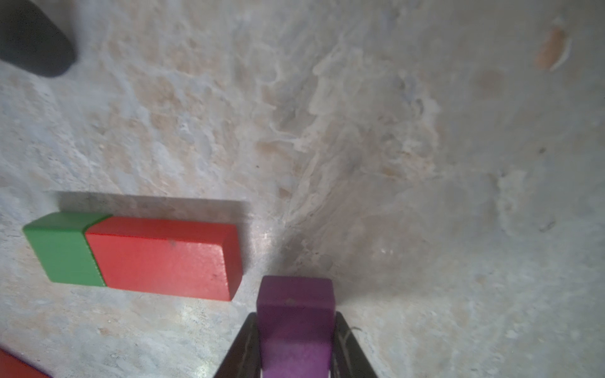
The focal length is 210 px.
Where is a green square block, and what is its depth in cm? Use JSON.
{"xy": [62, 251], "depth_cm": 9.5}
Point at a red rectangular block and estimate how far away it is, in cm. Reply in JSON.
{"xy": [163, 258], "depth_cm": 8.9}
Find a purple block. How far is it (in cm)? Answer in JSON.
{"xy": [295, 294], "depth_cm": 8.8}
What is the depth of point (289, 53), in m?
0.070
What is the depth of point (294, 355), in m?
0.088
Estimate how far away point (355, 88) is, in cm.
7.1
